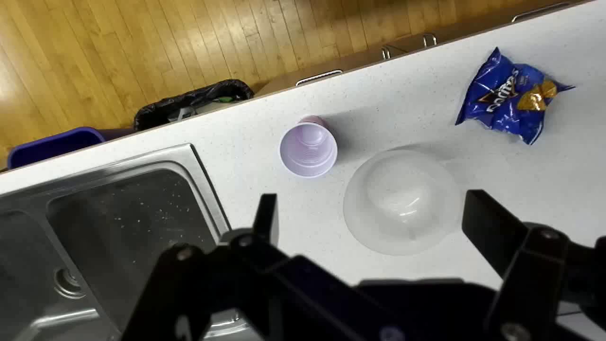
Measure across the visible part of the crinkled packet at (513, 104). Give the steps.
True span ≈ 12.8 cm
Opposite edges: (471, 83), (543, 119)
Span in the image = √((543 − 471)² + (119 − 83)²) = 80 px
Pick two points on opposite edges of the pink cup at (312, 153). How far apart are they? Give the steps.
True span ≈ 9.2 cm
Opposite edges: (291, 128), (327, 171)
Span in the image = √((327 − 291)² + (171 − 128)²) = 56 px
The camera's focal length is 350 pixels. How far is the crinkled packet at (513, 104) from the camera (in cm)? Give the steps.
Depth = focal length × true span ÷ span in the image = 350 × 12.8 ÷ 80 = 56.0 cm
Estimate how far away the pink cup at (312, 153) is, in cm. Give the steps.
Depth = focal length × true span ÷ span in the image = 350 × 9.2 ÷ 56 = 57.5 cm
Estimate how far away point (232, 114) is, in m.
0.652
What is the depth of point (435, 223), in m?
0.663
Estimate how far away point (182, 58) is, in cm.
150.5
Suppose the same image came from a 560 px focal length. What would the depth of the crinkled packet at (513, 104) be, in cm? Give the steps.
Depth = focal length × true span ÷ span in the image = 560 × 12.8 ÷ 80 = 89.6 cm
